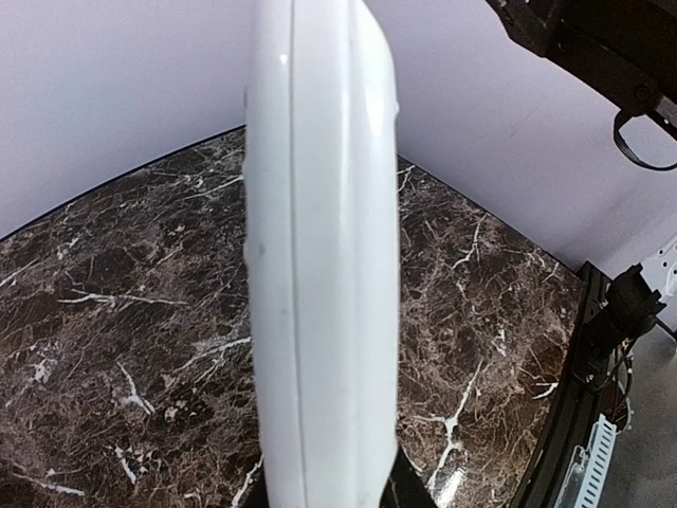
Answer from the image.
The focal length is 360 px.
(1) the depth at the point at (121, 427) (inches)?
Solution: 11.1 in
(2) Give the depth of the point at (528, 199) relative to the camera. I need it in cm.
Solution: 65.5 cm
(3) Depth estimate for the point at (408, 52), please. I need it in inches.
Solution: 26.2 in
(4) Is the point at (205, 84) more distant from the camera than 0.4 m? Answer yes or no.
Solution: Yes
